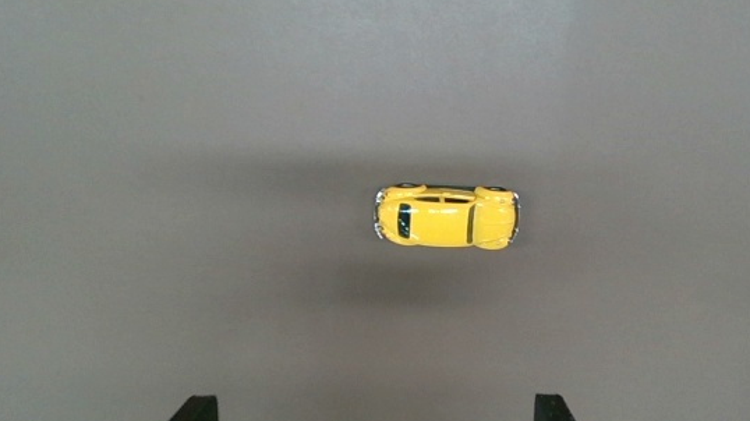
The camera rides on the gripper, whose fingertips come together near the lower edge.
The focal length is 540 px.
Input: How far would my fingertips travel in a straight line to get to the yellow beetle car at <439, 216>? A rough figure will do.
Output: 9 in
